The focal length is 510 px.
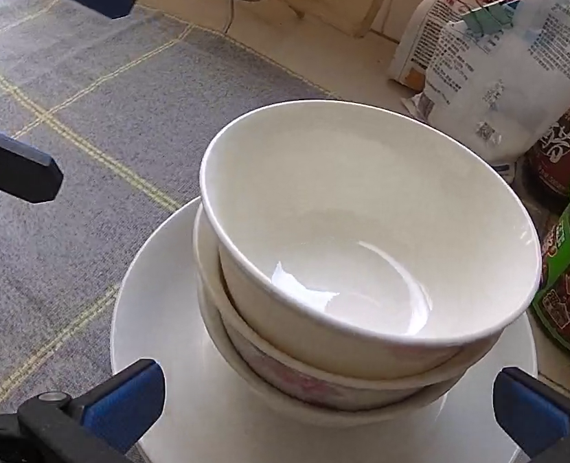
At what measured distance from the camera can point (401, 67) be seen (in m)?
0.396

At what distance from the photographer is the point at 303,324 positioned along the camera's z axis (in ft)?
0.380

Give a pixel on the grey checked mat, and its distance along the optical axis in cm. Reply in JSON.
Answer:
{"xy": [102, 133], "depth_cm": 32.6}

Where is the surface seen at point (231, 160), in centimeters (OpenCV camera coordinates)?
(-1.6, -2.1, 15.2)

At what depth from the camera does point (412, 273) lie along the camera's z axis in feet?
0.579

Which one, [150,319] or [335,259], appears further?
[150,319]

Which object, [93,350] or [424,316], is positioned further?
[93,350]

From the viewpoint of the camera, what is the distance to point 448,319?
15.8 centimetres

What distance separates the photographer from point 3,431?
0.266ft

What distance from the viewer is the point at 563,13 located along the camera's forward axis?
0.256m

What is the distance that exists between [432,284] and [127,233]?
0.577 feet

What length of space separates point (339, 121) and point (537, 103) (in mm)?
185

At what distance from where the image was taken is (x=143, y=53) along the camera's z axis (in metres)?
0.392

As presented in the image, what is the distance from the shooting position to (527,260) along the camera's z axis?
139mm

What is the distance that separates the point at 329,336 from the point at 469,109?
265 millimetres

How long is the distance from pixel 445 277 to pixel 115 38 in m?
0.359

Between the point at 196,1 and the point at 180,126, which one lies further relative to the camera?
the point at 196,1

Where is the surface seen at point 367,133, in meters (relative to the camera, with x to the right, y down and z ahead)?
(0.029, -0.035, 0.177)
